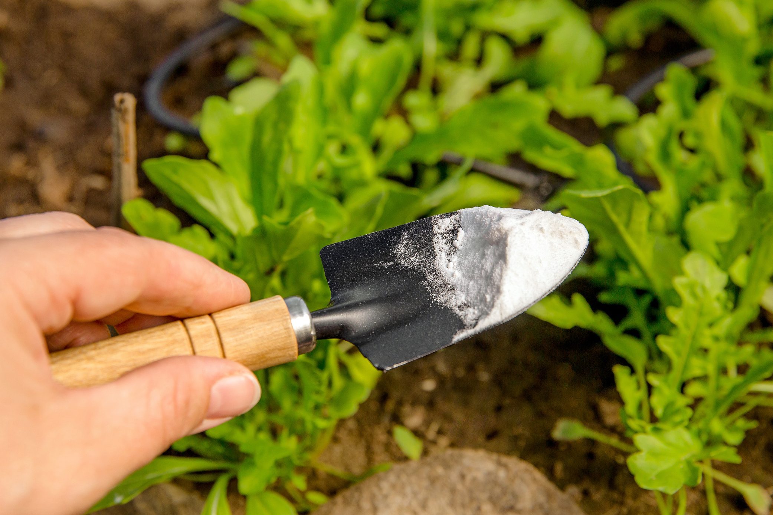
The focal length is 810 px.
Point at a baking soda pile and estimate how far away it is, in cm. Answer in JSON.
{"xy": [497, 261], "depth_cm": 32.2}
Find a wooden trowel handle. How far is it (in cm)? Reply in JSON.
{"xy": [195, 337], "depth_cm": 31.0}
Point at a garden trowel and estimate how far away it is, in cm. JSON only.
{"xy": [372, 299], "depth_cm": 33.8}
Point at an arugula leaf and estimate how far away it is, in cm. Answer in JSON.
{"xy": [479, 129], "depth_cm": 47.3}
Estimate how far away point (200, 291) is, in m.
0.336
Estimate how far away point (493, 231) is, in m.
0.326
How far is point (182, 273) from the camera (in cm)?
32.6
